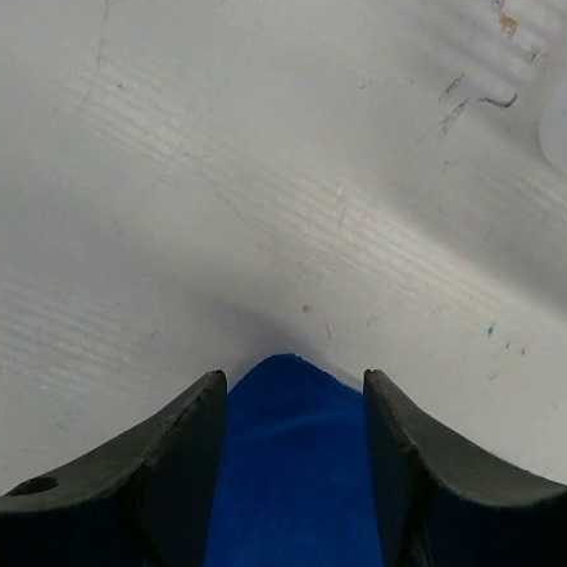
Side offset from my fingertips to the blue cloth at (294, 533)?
left: 0.4 centimeters
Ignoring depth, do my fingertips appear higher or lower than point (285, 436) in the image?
higher
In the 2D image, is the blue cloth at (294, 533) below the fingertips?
yes
